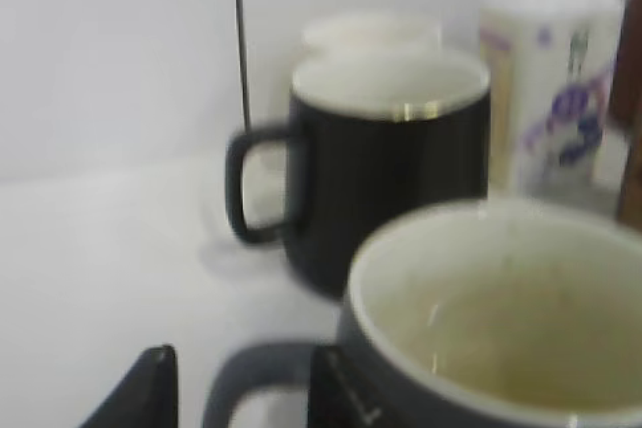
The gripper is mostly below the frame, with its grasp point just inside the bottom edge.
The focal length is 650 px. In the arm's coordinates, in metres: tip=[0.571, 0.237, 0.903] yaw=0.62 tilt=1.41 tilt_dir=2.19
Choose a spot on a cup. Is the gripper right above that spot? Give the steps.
Cup: pixel (382, 134)
Going straight down, the gripper lands: below the picture
Offset right in the picture ≈ 0.055 m
Offset up in the picture ≈ 0.143 m
Picture right, in the arm's axes = (cos(yaw), sin(yaw)) = (cos(0.62), sin(0.62)) = (0.814, 0.581)
Picture up, in the arm's axes = (-sin(yaw), cos(yaw)) = (-0.581, 0.814)
Move = offset right × picture right + offset up × picture up = 0.055 × (0.814, 0.581) + 0.143 × (-0.581, 0.814) = (-0.038, 0.148) m
Goal = tip + move = (0.571, 0.237) + (-0.038, 0.148) = (0.533, 0.385) m
Distance to move = √((-0.038)² + 0.148²) = 0.153 m
Lined up (within 0.02 m)? 0.153 ≥ 0.02, so no
